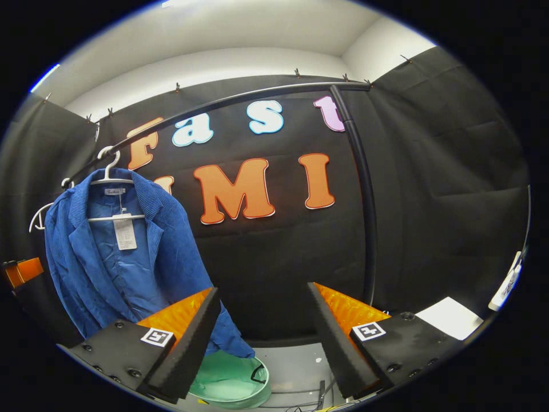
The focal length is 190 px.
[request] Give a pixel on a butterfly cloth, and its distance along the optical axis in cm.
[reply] I don't see any butterfly cloth in this image.
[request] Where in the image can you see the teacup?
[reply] I'd need a view that shows the teacup, and this one doesn't.
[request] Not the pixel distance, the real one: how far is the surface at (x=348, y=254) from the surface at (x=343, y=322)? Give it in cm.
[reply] 96.1 centimeters
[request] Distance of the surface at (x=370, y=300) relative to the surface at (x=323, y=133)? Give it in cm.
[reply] 96.0 centimeters
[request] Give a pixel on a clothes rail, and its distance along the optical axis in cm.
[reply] (x=233, y=98), 24.1 centimeters
